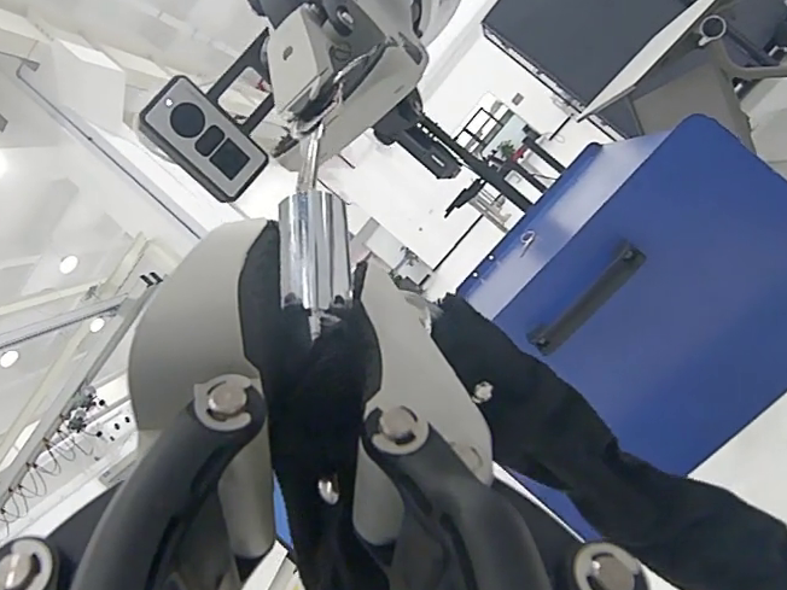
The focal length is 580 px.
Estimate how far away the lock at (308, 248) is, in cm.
12.6
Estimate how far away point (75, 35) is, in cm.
528.8
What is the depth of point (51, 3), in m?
4.851
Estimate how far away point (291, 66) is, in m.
0.198
